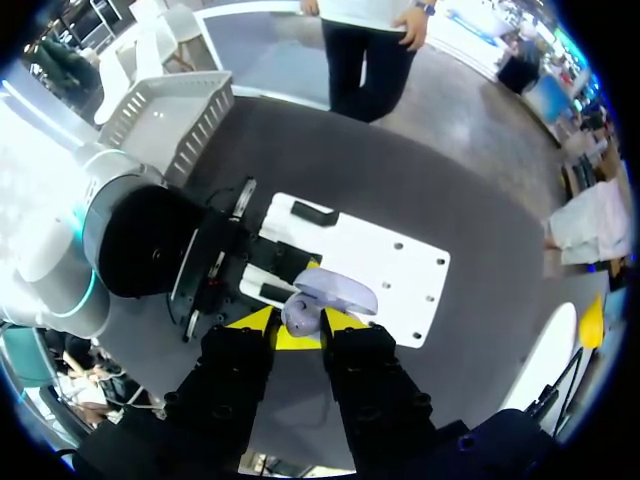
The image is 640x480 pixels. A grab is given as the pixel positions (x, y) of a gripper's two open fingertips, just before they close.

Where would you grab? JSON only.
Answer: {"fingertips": [[309, 230], [319, 205]]}

